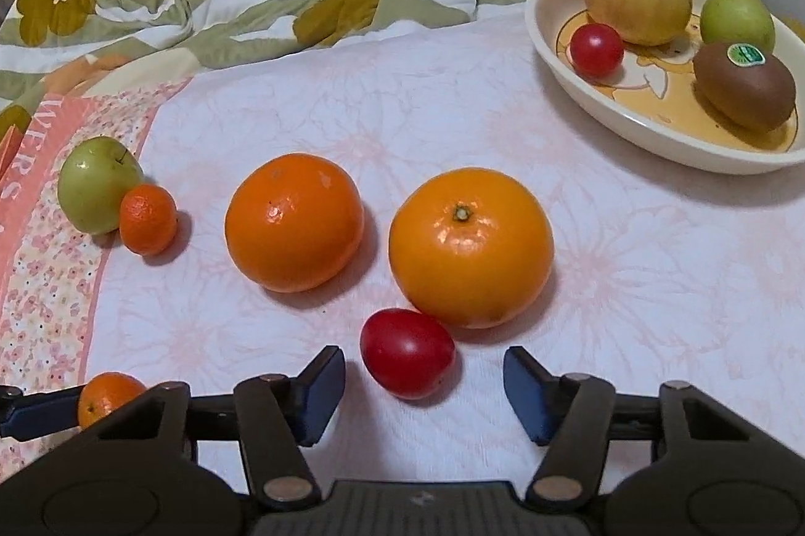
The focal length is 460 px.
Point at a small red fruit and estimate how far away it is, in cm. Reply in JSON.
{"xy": [406, 350], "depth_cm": 14.9}
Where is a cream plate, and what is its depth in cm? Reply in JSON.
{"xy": [649, 103], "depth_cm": 22.2}
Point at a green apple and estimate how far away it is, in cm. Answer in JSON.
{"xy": [98, 172], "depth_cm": 20.0}
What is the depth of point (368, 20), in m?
0.585
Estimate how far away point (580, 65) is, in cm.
22.8
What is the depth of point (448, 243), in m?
0.146
